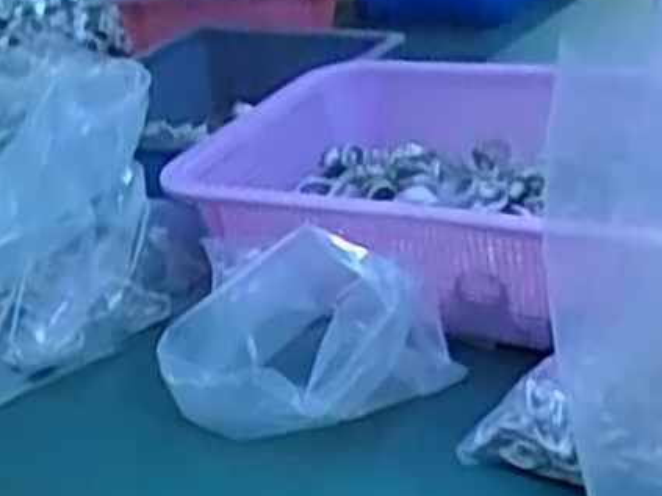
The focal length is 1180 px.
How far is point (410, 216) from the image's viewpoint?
52.8 cm

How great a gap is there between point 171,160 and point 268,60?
0.834 ft

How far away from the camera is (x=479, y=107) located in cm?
74.0

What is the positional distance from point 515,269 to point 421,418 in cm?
7.9

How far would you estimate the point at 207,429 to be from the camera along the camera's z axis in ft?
1.760

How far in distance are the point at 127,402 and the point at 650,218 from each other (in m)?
0.474

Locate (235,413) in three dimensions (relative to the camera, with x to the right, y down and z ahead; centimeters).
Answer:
(-4.2, 7.4, 52.3)

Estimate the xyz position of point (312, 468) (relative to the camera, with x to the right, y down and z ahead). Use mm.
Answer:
(-8, 94, 503)

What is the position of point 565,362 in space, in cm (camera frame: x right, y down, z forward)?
(9.3, 4.6, 47.9)

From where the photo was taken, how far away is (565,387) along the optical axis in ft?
1.563

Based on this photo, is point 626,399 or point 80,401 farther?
point 80,401

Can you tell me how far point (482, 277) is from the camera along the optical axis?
550 mm

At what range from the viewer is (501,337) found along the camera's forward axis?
0.572 m

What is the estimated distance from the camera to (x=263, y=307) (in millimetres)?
575

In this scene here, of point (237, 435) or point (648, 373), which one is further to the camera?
point (237, 435)

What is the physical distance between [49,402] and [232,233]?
0.407 feet

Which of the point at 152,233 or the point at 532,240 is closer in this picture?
the point at 532,240

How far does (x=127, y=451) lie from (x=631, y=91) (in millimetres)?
366

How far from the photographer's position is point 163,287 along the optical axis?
2.135 ft

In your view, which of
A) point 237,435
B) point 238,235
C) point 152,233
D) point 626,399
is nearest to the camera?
point 626,399

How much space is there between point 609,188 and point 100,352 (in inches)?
15.27

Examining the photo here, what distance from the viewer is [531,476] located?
0.481 metres

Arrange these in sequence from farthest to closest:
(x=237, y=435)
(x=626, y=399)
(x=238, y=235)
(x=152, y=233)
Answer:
(x=152, y=233)
(x=238, y=235)
(x=237, y=435)
(x=626, y=399)
